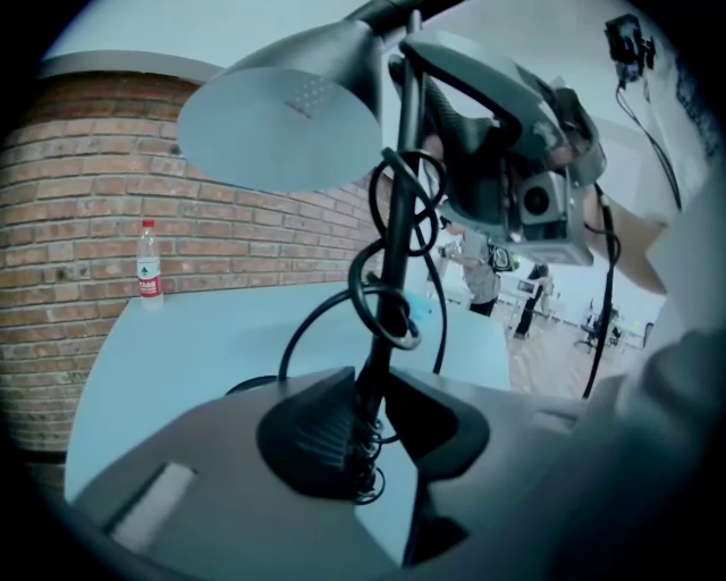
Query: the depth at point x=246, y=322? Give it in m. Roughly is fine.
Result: 0.37 m, roughly.
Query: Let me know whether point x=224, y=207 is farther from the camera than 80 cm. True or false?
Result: False.
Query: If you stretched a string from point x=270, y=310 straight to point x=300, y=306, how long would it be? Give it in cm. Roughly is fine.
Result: About 10 cm apart.
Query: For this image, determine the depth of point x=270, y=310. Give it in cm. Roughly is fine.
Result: Its depth is about 47 cm.
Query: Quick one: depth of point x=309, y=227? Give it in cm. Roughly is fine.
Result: I'd estimate 71 cm.
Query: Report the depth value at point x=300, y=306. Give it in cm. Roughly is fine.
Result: 54 cm or so.
